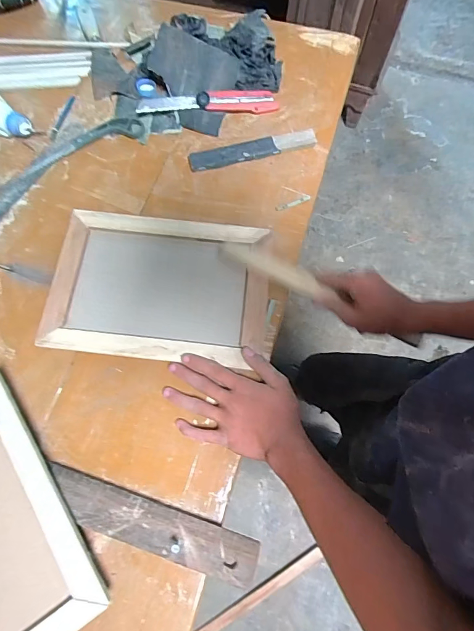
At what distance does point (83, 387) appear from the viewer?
48.9cm

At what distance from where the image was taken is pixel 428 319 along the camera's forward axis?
437mm

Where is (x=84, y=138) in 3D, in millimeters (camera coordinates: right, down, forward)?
(-245, -284, 600)

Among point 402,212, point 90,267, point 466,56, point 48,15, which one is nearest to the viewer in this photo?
point 90,267

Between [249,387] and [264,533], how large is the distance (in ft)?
2.945

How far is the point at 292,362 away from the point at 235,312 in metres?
0.805

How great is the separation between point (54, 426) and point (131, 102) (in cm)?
52.2

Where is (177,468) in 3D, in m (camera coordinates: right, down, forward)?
(-0.073, 0.187, 0.457)

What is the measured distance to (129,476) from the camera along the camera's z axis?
453 mm

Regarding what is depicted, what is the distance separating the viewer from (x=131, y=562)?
42.7 centimetres

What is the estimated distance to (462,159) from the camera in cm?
155.7

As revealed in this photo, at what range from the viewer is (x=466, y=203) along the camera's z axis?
1492 millimetres

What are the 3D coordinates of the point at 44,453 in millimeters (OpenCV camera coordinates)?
(-238, 171, 462)

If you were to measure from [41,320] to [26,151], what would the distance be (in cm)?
29.7

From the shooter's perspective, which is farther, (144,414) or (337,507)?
(144,414)

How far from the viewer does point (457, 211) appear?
1.475 metres

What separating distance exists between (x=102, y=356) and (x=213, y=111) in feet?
1.417

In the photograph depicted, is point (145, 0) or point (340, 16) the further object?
point (340, 16)

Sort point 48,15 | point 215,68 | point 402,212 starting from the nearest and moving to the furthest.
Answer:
1. point 215,68
2. point 48,15
3. point 402,212

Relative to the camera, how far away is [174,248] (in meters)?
0.541

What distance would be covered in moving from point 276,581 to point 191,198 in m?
1.120

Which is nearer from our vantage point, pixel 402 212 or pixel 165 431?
pixel 165 431

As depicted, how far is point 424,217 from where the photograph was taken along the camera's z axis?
1466 millimetres
